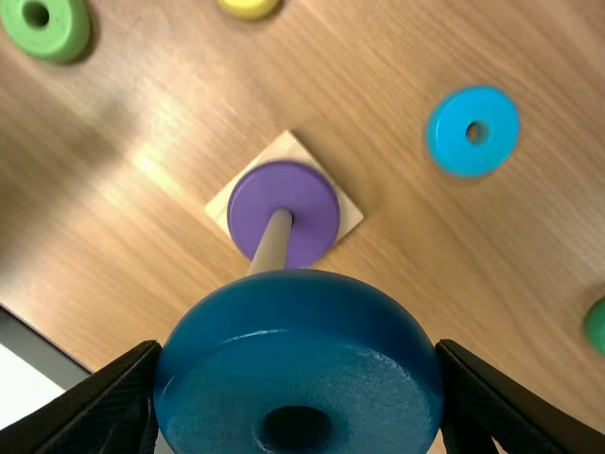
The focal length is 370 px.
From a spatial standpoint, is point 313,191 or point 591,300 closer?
point 313,191

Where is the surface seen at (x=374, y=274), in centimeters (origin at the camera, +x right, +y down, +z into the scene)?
(6.3, 3.7, 29.7)

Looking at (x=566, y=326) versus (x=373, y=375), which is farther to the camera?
(x=566, y=326)

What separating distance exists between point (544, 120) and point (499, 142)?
4.7 cm

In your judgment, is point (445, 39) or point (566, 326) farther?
point (566, 326)

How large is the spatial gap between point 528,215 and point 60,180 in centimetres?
36.5

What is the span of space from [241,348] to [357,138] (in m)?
0.226

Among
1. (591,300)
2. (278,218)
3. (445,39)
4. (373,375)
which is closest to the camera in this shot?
(373,375)

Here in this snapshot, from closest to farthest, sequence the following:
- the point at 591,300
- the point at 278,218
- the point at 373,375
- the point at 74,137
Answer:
the point at 373,375 < the point at 278,218 < the point at 74,137 < the point at 591,300

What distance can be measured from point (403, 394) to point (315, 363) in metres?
0.020

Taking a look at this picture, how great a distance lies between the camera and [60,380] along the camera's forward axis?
0.339 metres

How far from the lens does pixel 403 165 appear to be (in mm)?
275

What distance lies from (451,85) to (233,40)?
0.158 meters

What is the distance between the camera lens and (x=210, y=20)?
0.827 feet

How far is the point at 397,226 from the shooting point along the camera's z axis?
287mm

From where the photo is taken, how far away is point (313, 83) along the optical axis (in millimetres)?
261

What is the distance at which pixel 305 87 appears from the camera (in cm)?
26.2

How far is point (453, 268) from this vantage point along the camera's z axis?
11.60 inches

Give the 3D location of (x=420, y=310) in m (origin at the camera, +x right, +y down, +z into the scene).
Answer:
(0.103, 0.068, 0.305)

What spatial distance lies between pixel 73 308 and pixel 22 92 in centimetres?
17.4

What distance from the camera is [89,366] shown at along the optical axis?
32.3cm

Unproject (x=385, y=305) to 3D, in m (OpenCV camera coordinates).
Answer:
(0.019, 0.016, 0.078)

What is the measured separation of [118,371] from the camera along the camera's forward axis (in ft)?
0.236
